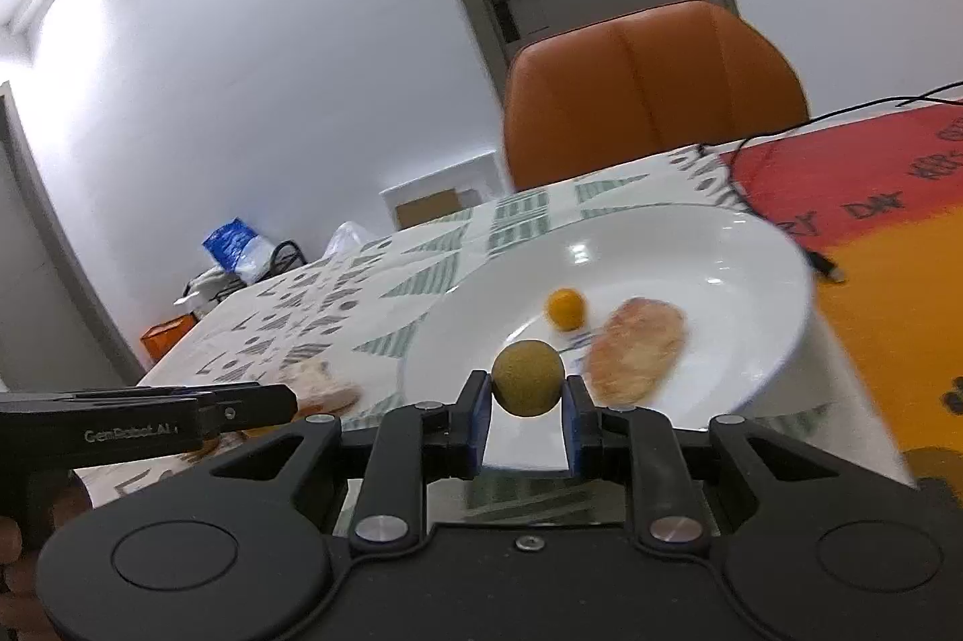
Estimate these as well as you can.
In the depth comparison of the small orange and the yellow-green fruit, the closer one is the yellow-green fruit.
Between the small orange at column 566, row 307 and the white plate at column 738, row 277, the distance is 3.7 in.
The width of the yellow-green fruit is 0.7 in.
